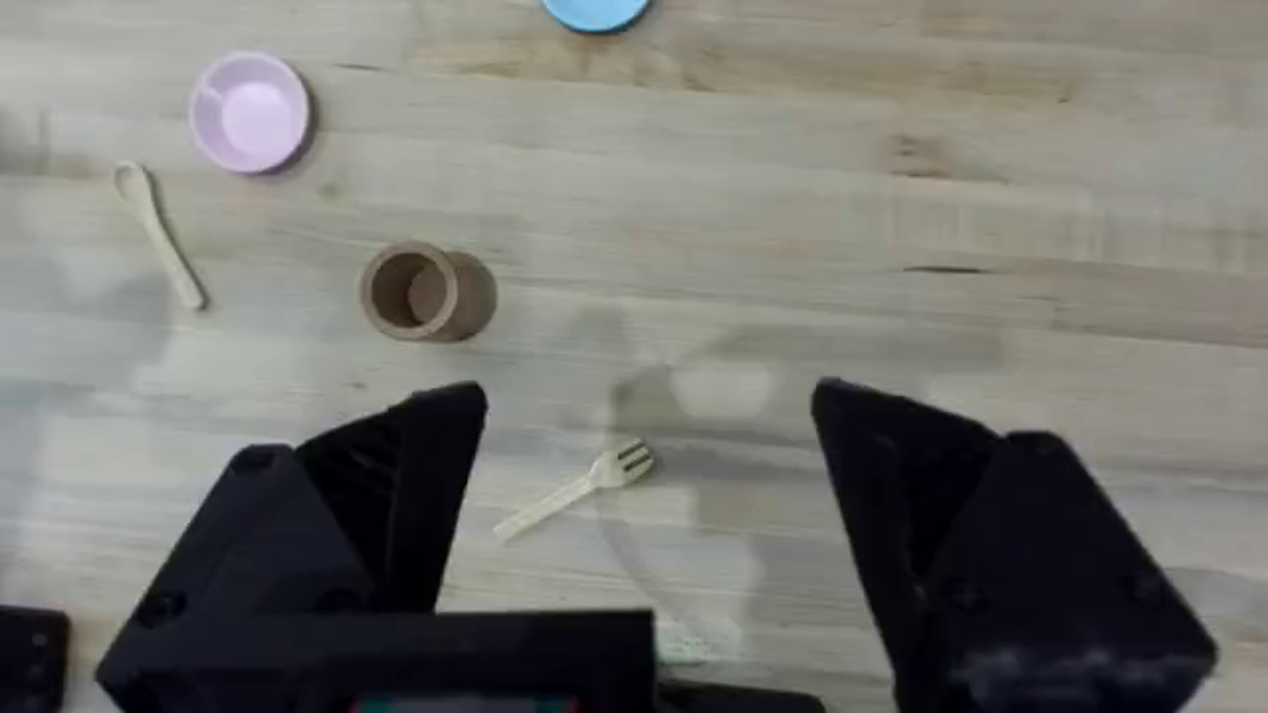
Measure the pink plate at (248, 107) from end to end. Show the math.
True span ≈ 7.8 cm
Opposite edges: (249, 52), (249, 171)
Apparent span = 171 − 52 = 119 px
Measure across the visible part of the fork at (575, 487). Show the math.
True span ≈ 11.4 cm
Opposite edges: (493, 529), (649, 451)
Apparent span = √((649 − 493)² + (529 − 451)²) = 174 px
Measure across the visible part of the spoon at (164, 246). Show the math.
True span ≈ 11.1 cm
Opposite edges: (123, 163), (195, 309)
Apparent span = √((195 − 123)² + (309 − 163)²) = 163 px
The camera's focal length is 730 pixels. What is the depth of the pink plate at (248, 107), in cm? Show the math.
Distance = focal length × true span / apparent span = 730 × 7.8 / 119 = 47.8 cm
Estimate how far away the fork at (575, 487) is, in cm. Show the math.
Distance = focal length × true span / apparent span = 730 × 11.4 / 174 = 47.8 cm
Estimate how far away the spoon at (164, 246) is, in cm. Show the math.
Distance = focal length × true span / apparent span = 730 × 11.1 / 163 = 49.7 cm
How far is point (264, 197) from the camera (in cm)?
48.2
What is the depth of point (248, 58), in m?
0.472
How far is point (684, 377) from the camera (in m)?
0.467
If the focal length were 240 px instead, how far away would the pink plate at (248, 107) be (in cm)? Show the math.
Distance = focal length × true span / apparent span = 240 × 7.8 / 119 = 15.7 cm
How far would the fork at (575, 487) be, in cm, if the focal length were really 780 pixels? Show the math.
Distance = focal length × true span / apparent span = 780 × 11.4 / 174 = 51.1 cm
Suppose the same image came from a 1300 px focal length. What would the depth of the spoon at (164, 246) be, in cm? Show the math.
Distance = focal length × true span / apparent span = 1300 × 11.1 / 163 = 88.5 cm
